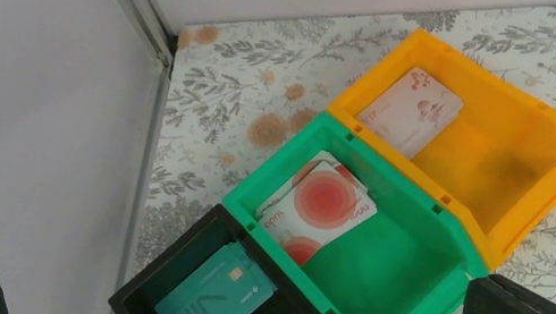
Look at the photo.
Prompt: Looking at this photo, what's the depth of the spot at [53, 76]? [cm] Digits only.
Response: 41.8

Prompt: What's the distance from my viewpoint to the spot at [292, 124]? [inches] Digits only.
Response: 20.6

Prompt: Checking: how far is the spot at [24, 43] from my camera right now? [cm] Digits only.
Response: 37.8

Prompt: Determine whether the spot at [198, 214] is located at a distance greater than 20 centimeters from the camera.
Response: Yes

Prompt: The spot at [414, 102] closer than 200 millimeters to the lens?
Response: No

